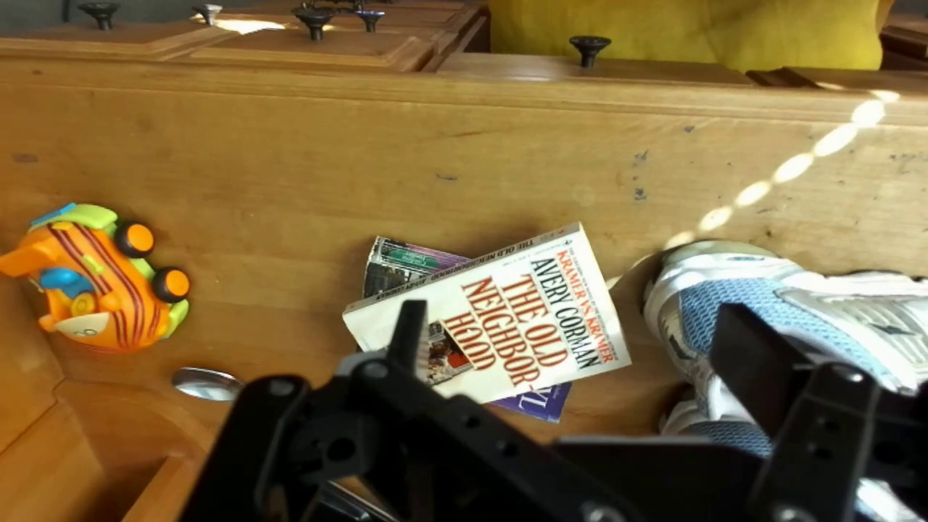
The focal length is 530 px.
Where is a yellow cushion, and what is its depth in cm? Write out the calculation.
Pixel: (765, 35)
Opposite edges: (491, 35), (877, 35)
Apparent size = 877 - 491 = 386 px
True size ~ 37.5 cm
Depth = focal length * true size / apparent size = 530 * 37.5 / 386 = 51.5 cm
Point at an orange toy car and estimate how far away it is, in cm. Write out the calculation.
Pixel: (117, 299)
Opposite edges: (45, 216), (149, 344)
Apparent size = sqrt((149 - 45)**2 + (344 - 216)**2) = 165 px
True size ~ 11.7 cm
Depth = focal length * true size / apparent size = 530 * 11.7 / 165 = 37.6 cm
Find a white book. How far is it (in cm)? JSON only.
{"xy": [523, 317], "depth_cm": 35.9}
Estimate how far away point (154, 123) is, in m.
0.372
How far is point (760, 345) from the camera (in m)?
0.134
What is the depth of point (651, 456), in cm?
9.2
